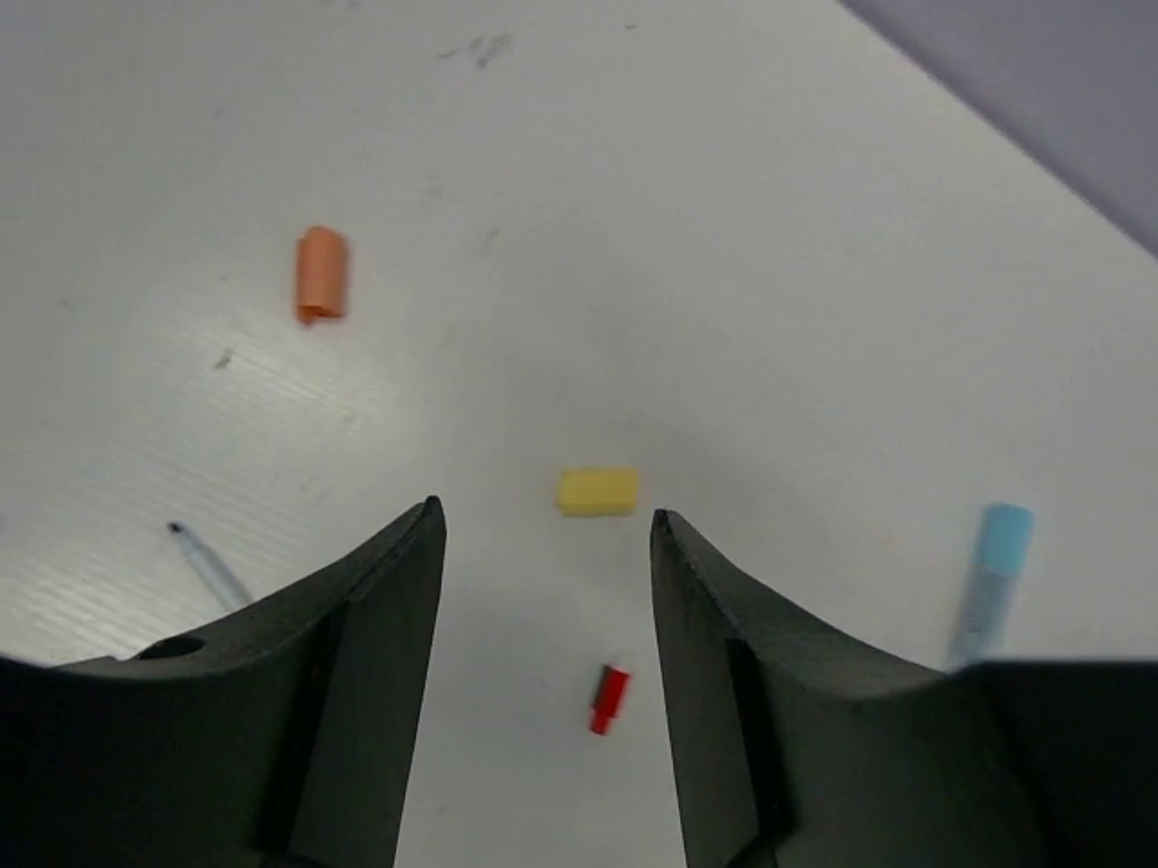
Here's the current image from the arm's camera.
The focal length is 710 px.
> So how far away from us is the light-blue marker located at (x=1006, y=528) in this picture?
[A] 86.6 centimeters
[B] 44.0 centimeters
B
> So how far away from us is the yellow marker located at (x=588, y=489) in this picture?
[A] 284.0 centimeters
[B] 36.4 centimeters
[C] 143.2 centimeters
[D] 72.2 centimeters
B
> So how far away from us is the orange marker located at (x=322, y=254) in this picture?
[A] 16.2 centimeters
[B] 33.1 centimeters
B
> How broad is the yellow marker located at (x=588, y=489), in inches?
0.9 inches
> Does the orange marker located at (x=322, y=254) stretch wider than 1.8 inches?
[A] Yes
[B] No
B
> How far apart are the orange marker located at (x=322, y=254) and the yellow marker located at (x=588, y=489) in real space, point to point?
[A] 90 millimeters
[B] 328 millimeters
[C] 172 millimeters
C
